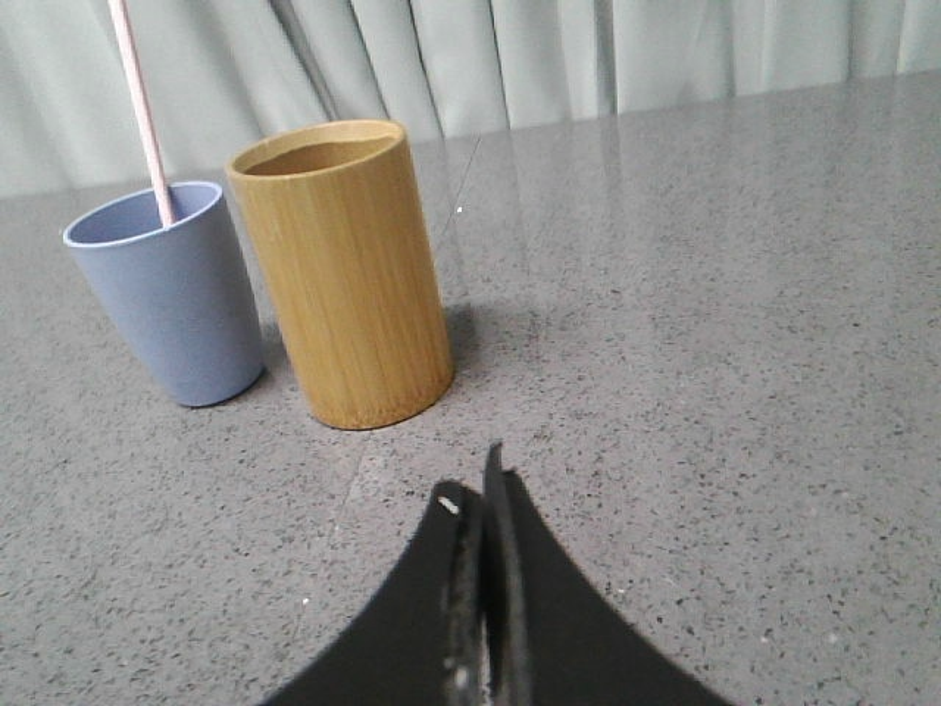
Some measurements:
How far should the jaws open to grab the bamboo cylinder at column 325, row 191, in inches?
3.0 inches
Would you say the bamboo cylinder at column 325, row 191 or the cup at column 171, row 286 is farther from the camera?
the cup
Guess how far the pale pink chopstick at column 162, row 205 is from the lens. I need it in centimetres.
39.1 centimetres
